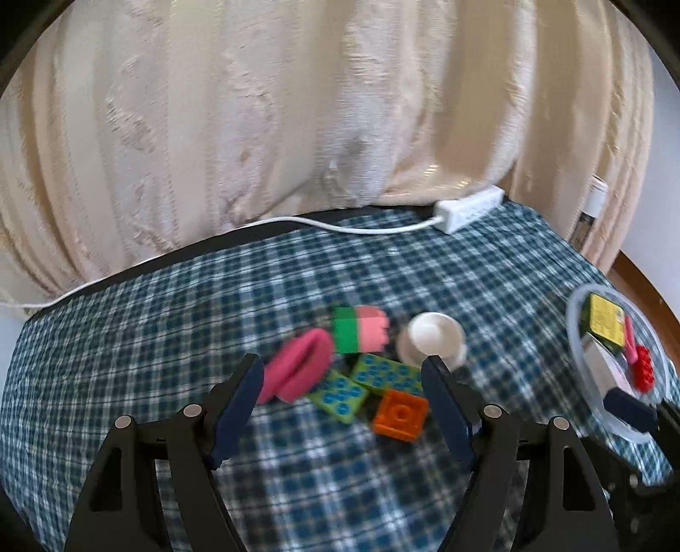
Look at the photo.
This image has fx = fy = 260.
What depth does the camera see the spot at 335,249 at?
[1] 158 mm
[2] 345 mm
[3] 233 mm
2
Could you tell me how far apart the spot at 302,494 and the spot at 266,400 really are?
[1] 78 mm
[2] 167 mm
1
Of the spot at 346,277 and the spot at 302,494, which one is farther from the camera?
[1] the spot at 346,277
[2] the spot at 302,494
1
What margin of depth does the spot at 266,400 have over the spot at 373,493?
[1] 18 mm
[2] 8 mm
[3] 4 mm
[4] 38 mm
4
